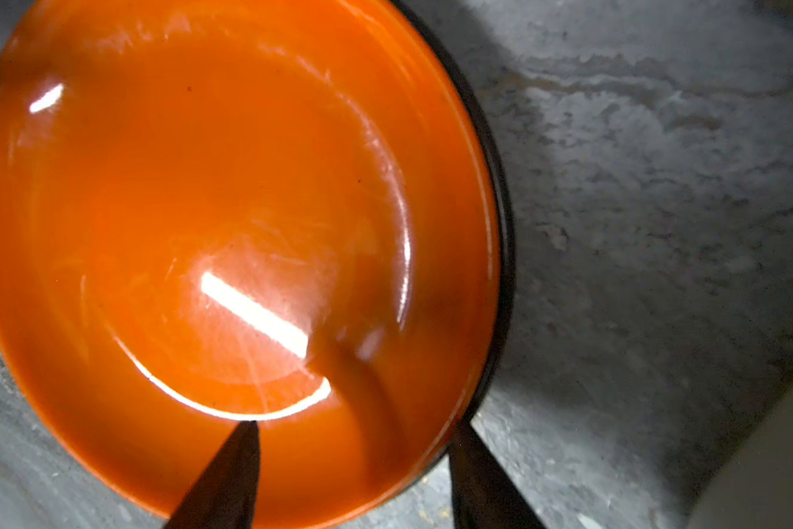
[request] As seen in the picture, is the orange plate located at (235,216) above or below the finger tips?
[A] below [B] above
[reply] B
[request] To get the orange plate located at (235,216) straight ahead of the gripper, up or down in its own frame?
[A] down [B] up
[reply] B
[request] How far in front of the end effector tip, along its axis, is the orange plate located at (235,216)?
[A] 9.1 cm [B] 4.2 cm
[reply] B
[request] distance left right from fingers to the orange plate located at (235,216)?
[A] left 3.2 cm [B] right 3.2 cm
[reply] A
